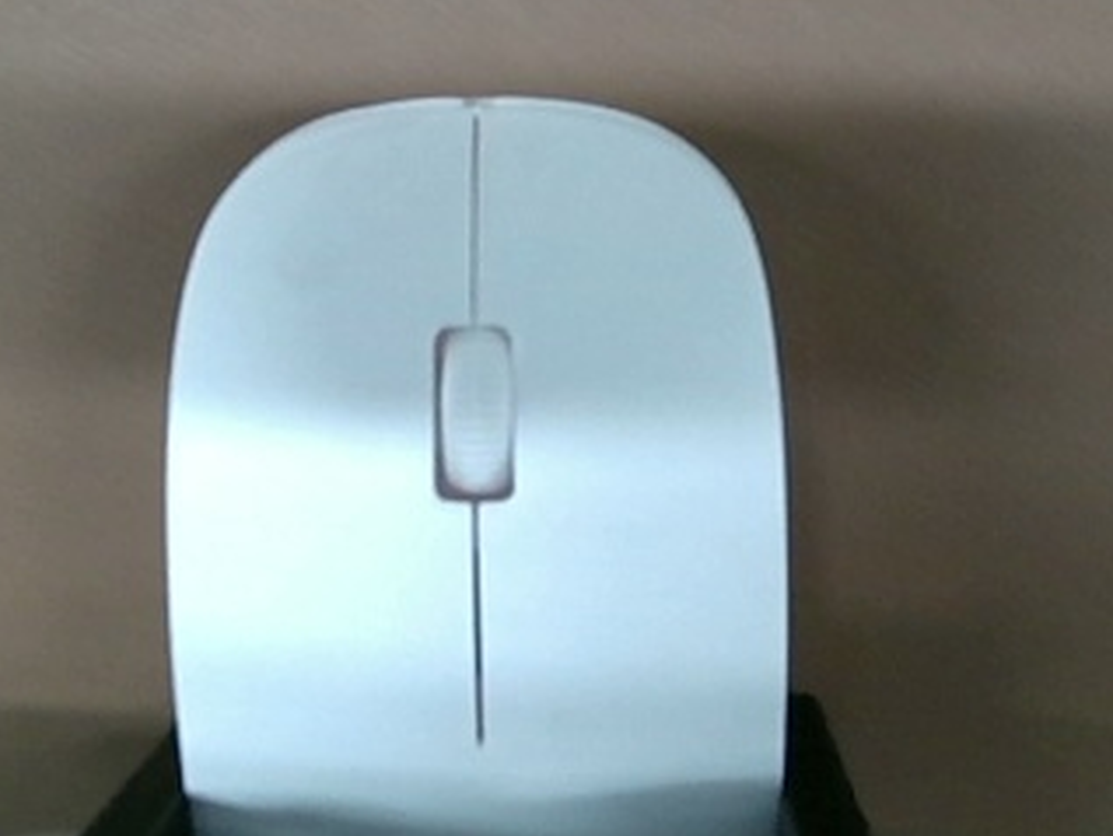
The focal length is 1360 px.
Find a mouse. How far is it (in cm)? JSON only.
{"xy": [484, 620], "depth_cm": 12.5}
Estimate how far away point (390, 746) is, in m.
0.128
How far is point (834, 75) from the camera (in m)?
0.136
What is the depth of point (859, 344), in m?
0.142
